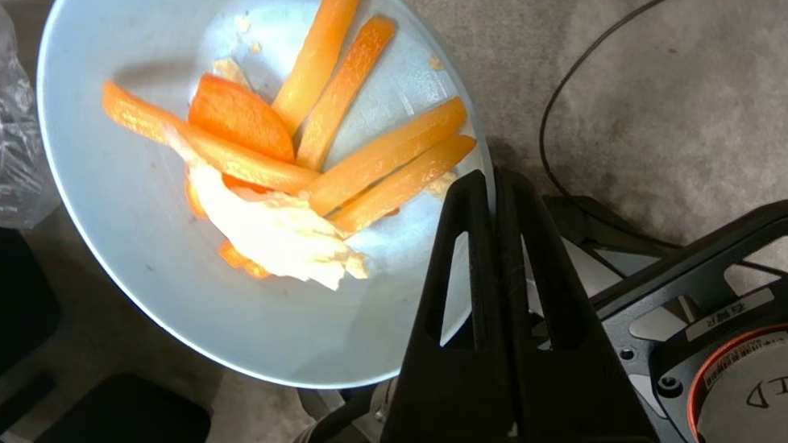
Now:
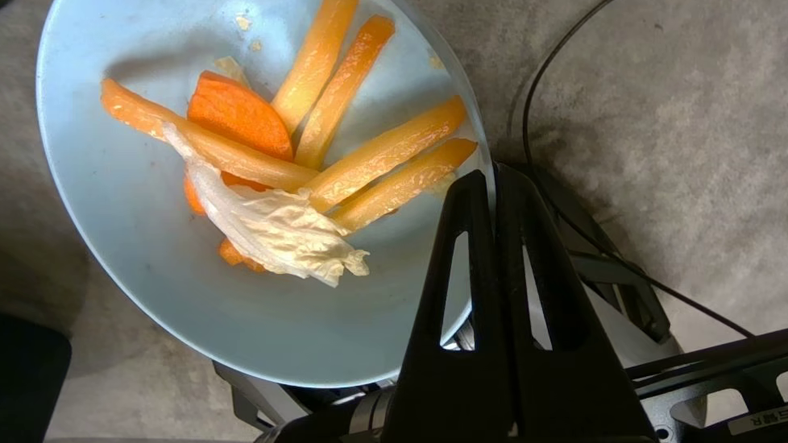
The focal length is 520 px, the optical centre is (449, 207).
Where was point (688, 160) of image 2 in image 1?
[755, 182]
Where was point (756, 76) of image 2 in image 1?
out of view
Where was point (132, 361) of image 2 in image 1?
out of view
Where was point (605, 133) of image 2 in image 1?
[653, 163]
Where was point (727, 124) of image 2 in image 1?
[785, 137]
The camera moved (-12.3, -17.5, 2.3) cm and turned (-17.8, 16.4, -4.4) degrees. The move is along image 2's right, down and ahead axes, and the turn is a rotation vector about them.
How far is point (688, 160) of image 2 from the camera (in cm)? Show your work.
In image 1: (755, 182)
Lens distortion: small
Without the rotation = (755, 182) rotated by (17.8, -16.4, 4.4) degrees = (596, 42)
Parallax in y = 42 - 160 = -118 px
Pixels from centre = 42 - 207 = -165 px
Depth = (focal length * move down - pixels from centre * move ahead) / parallax = (520 * (-17.5) - (-165) * 2.3) / (-118) = (-9100 - (-379.5)) / (-118) = -8720.5 / (-118) = 73.9 cm
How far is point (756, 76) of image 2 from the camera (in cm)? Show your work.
In image 1: out of view, so can't triangulate
Depth ≈ 65.2 cm
